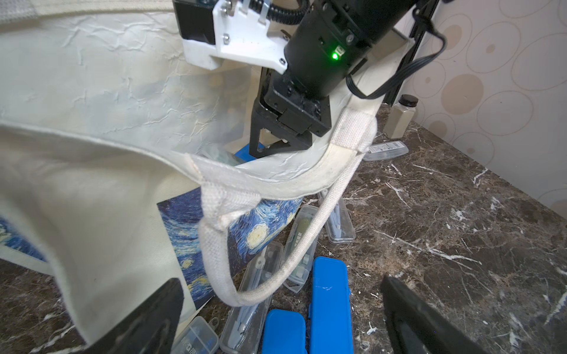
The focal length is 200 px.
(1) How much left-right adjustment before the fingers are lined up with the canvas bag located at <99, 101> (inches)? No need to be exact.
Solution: I need to move sideways to line up with the canvas bag located at <99, 101>, and the move is 7 in left.
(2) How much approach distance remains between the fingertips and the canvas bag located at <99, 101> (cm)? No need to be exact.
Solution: The along-axis distance from the fingertips to the canvas bag located at <99, 101> works out to 14 cm.
